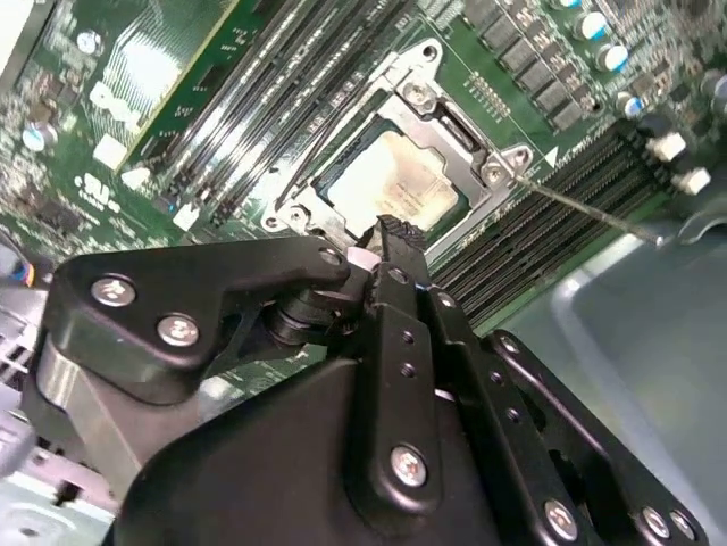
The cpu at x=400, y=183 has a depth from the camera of 18.3 centimeters.
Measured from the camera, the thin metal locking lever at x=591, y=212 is 19.3 centimeters away.
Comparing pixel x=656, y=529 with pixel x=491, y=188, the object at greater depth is pixel x=491, y=188.
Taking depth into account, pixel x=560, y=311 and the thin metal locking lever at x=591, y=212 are 4.7 centimeters apart.
